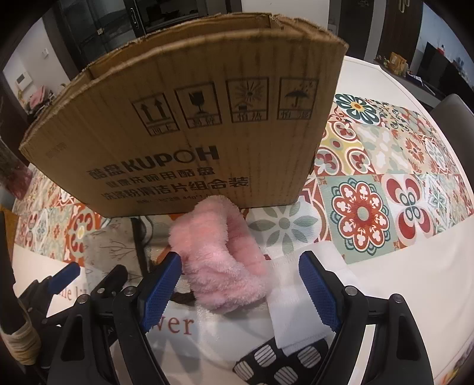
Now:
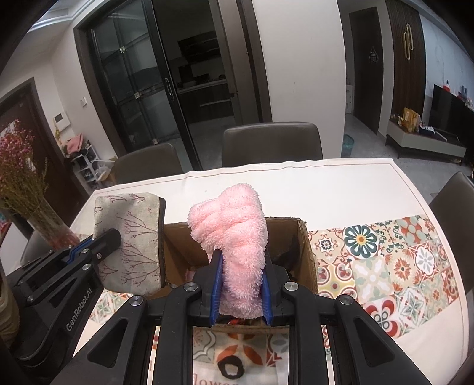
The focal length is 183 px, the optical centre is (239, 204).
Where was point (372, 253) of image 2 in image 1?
[374, 122]
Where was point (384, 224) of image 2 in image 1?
[381, 103]
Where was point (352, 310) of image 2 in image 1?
on the gripper
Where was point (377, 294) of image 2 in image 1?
[395, 167]
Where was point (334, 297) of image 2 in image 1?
[339, 157]
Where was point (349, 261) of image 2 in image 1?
[347, 121]
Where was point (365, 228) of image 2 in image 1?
[359, 99]
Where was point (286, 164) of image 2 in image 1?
hidden
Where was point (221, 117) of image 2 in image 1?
hidden
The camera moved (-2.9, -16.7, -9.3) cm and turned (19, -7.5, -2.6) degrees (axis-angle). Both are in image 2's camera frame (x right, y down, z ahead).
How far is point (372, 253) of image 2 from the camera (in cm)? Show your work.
Same point in image 1: (374, 122)
Lens distortion: too large to triangulate
Depth by eye ≈ 32.5 cm
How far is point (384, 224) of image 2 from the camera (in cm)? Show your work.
Same point in image 1: (381, 103)
Lens distortion: too large to triangulate
Depth by eye ≈ 36.5 cm
